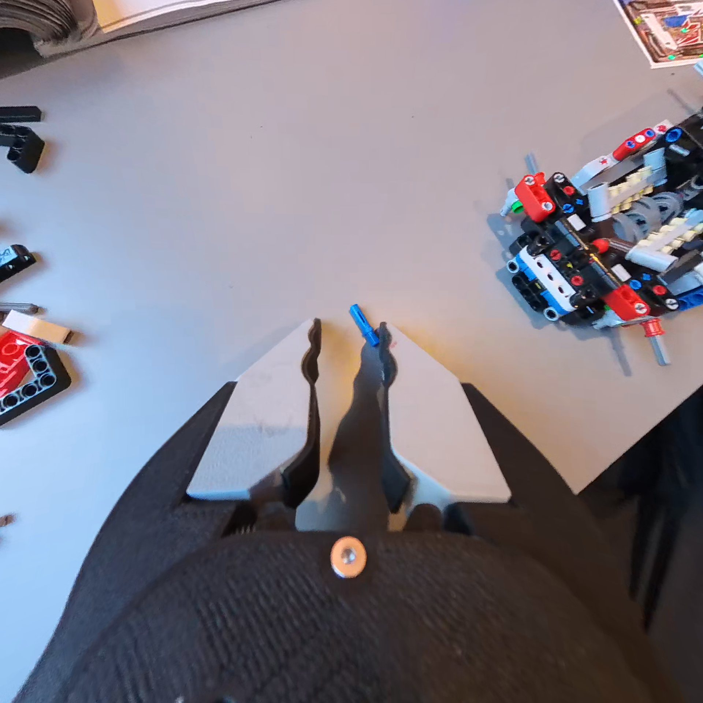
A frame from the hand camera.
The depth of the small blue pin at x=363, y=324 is 15.2 centimeters.
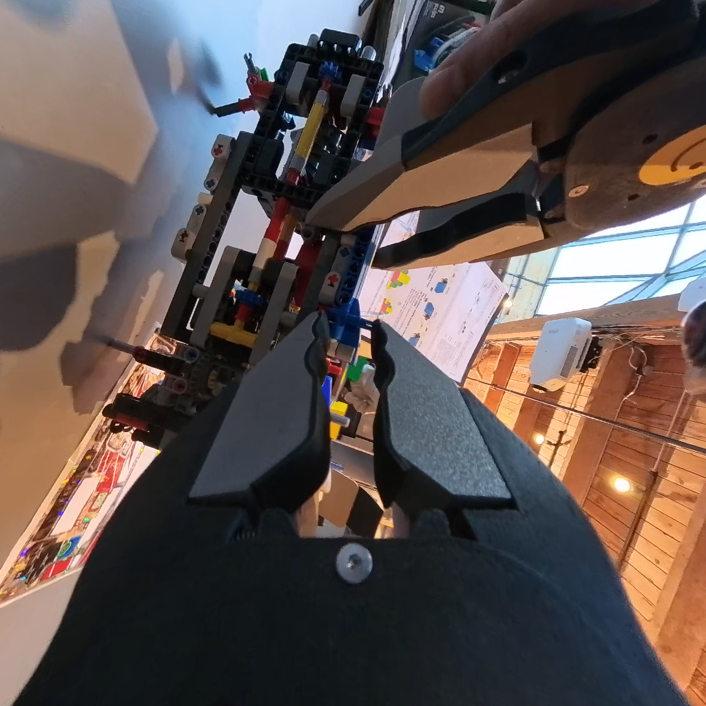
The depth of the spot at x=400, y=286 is 62.5 centimeters.
